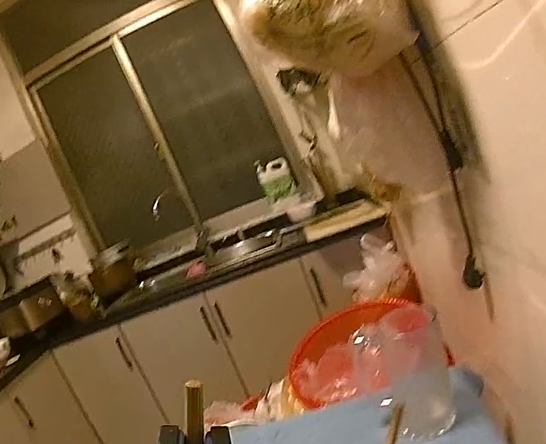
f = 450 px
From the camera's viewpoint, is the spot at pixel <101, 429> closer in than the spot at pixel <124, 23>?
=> Yes.
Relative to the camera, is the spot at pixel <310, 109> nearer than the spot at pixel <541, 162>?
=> No.
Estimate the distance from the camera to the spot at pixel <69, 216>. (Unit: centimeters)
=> 211 cm.
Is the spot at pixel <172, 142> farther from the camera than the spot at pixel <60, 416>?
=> Yes.
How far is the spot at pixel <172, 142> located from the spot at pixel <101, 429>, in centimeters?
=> 140 cm.
